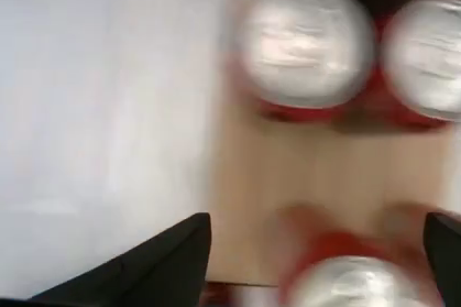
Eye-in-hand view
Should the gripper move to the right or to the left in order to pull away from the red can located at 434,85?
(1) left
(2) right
(1) left
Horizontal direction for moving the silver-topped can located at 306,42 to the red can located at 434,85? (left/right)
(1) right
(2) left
(1) right
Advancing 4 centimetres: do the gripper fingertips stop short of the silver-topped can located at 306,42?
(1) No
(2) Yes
(2) Yes
